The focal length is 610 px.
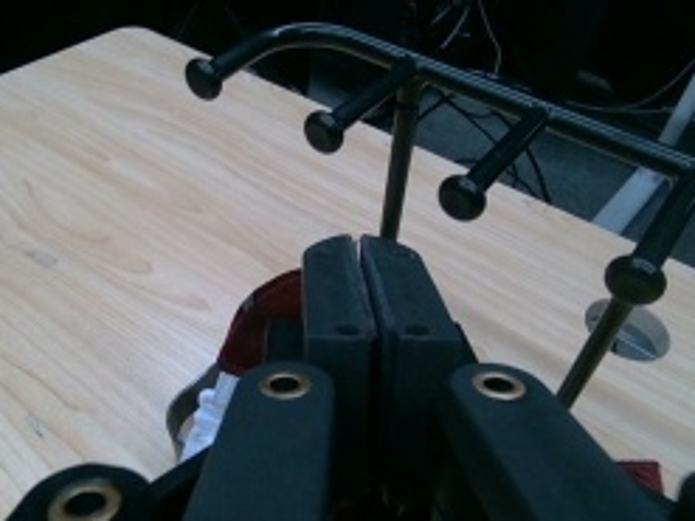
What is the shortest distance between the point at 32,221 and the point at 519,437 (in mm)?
419

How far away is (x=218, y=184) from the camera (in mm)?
452

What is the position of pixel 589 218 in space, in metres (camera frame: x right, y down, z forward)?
(0.569, -0.099, 1.488)

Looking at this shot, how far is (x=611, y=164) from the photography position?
65.38 inches

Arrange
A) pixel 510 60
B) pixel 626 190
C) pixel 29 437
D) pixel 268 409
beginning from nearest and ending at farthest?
pixel 268 409 → pixel 29 437 → pixel 626 190 → pixel 510 60

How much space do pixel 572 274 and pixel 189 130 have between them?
12.36 inches

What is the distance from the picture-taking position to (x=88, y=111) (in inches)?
20.03

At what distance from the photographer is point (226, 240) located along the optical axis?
1.343 ft

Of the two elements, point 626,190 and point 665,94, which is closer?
point 626,190

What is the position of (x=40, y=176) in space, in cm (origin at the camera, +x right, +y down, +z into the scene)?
(-23.0, -6.3, 44.2)

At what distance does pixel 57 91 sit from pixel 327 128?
45.4 centimetres

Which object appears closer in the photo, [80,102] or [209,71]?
[209,71]

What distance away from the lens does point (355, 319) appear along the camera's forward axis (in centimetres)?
8.4

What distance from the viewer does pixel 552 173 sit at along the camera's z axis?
161.3 centimetres

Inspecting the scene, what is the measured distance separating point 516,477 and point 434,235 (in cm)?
37.7

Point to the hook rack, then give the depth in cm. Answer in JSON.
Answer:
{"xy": [558, 114], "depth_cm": 18.2}

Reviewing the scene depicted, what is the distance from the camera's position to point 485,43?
6.081 ft

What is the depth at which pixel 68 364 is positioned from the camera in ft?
1.073
